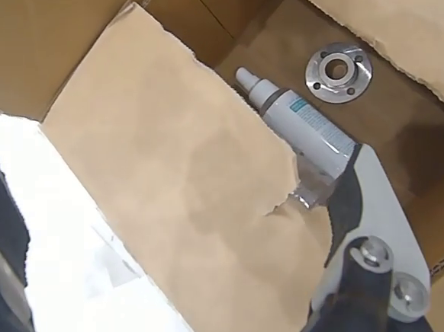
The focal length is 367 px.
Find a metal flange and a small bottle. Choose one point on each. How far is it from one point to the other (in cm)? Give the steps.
Metal flange: at (336, 71), depth ≈ 34.2 cm
Small bottle: at (296, 116), depth ≈ 31.9 cm
Offset in the image plane ≈ 6.3 cm
Depth offset = 34.2 − 31.9 = 2.3 cm
Distance = √(offset in the image plane² + depth offset²) = √(6.3² + 2.3²) = 6.7 cm
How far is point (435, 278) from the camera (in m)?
0.166
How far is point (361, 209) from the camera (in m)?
0.093
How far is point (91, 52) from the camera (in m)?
0.262
